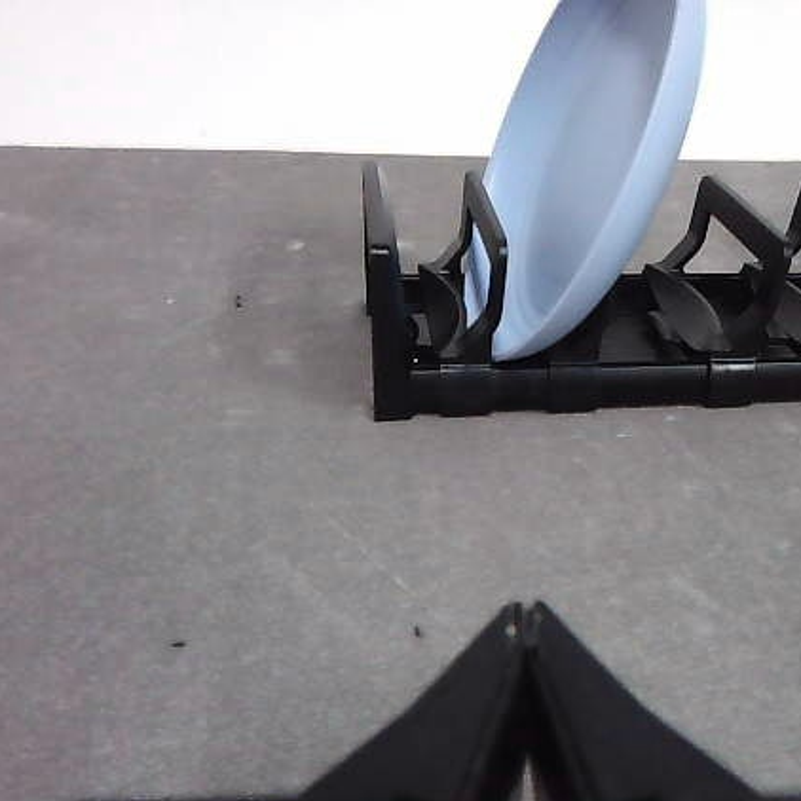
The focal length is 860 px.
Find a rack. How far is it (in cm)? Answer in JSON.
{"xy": [758, 333], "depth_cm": 39.9}
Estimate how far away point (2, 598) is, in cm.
27.1
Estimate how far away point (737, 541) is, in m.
0.33
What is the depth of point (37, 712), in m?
0.24
